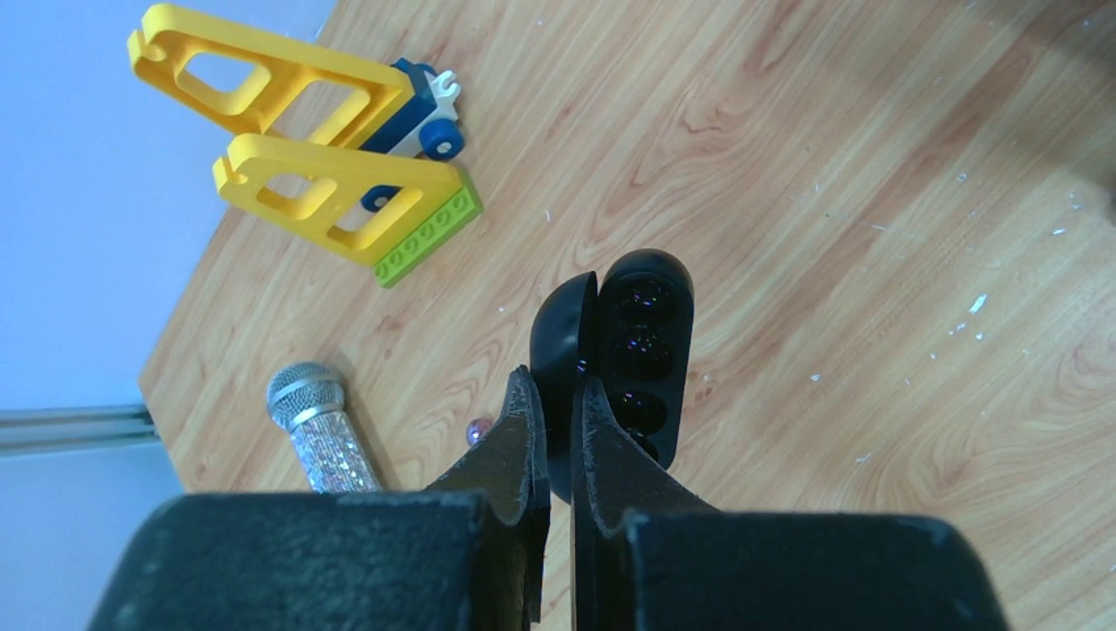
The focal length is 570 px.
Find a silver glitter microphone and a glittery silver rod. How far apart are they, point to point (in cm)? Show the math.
Silver glitter microphone: pixel (304, 388), depth ≈ 38.3 cm
Glittery silver rod: pixel (327, 446), depth ≈ 37.6 cm
Gap in the image plane ≈ 4.2 cm
Depth gap = 38.3 - 37.6 = 0.7 cm
Straight-line distance = √(gap in the image plane² + depth gap²) = √(4.2² + 0.7²) = 4.3 cm
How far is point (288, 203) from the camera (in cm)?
32.5
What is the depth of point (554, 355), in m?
0.130
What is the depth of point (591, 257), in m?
0.325
